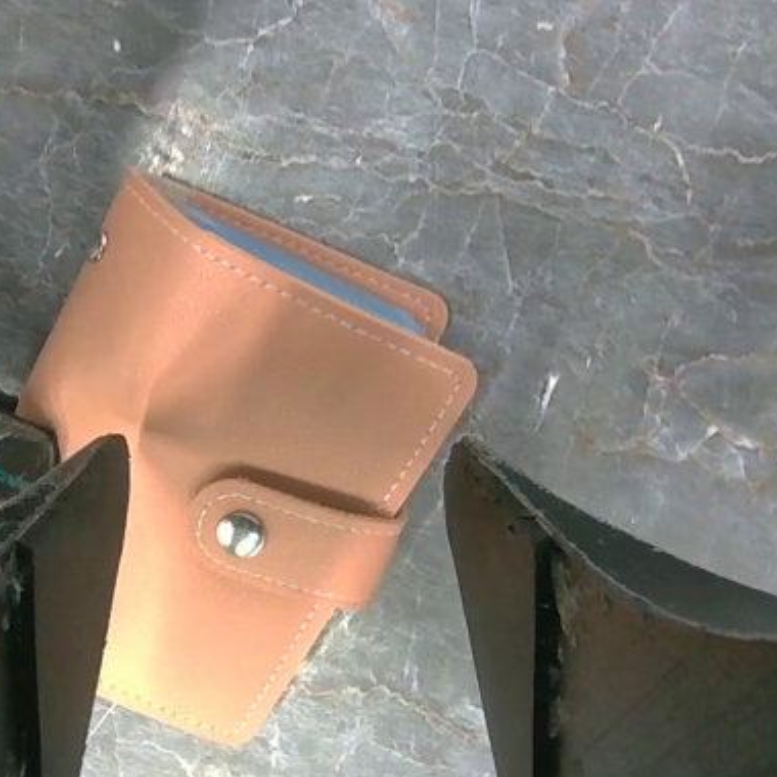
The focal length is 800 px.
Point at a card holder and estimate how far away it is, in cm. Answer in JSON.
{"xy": [279, 381], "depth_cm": 15.1}
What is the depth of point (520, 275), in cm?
16.7
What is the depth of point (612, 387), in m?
0.169
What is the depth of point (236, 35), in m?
0.164
